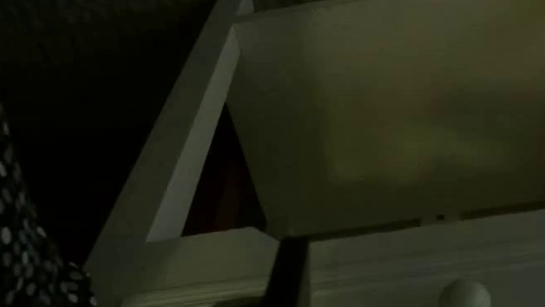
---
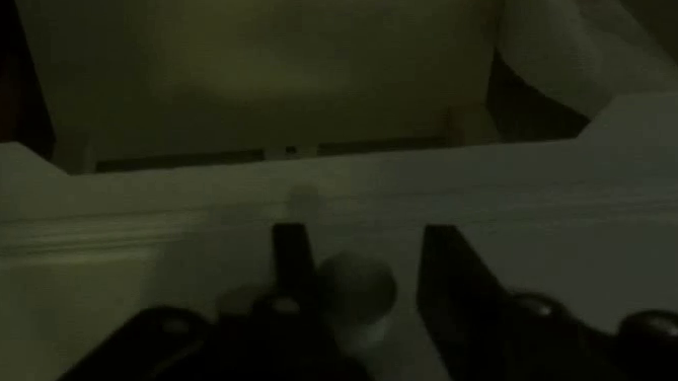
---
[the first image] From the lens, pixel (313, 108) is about 61.0 cm away.
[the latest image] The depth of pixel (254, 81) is 57.3 cm.
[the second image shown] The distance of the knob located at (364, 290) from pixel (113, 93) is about 44.7 cm.
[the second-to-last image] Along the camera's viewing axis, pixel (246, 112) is 62.1 cm out.
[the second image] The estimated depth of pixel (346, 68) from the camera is 57.7 cm.
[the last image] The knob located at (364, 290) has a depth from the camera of 17.0 cm.
